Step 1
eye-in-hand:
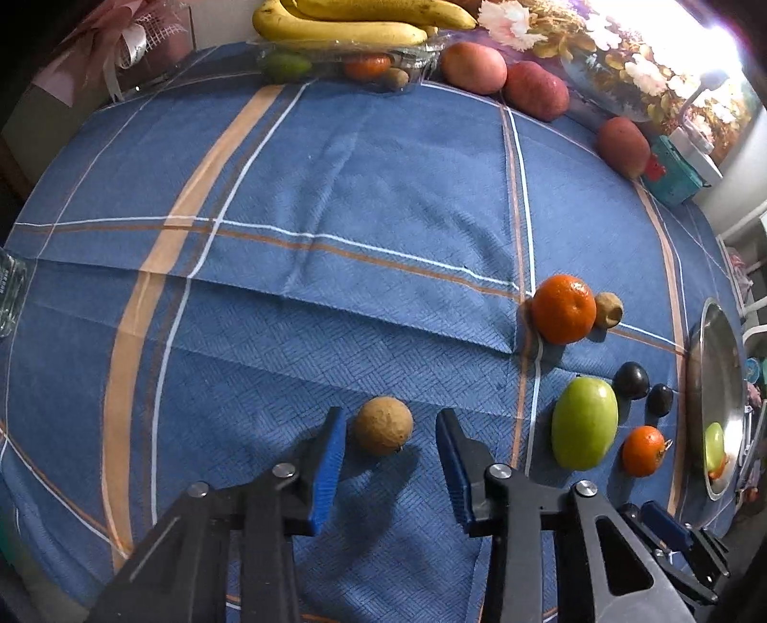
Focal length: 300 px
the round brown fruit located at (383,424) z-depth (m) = 0.111
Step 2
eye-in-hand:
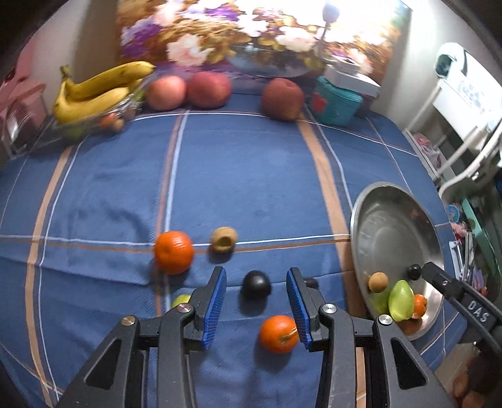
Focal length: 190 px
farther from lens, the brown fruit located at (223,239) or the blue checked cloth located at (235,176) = blue checked cloth
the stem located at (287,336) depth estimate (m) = 0.136
